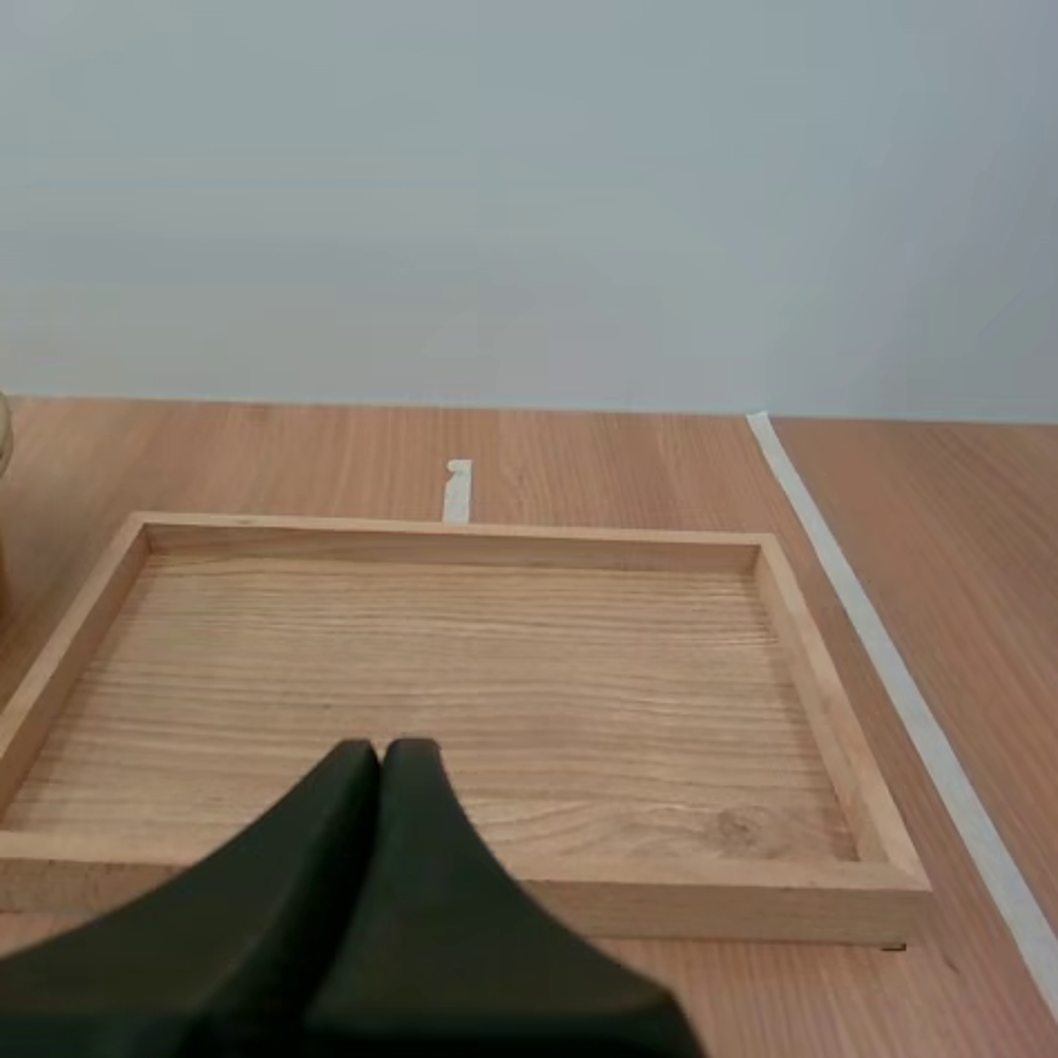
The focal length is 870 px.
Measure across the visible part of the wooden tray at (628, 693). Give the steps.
True span: about 25.9 cm
Edge pixels: (6, 710), (865, 742)
Apparent span = sqrt((865 - 6)^2 + (742 - 710)^2) = 860 px
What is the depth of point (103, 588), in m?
0.31
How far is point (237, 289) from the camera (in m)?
0.44
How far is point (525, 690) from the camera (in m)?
0.29
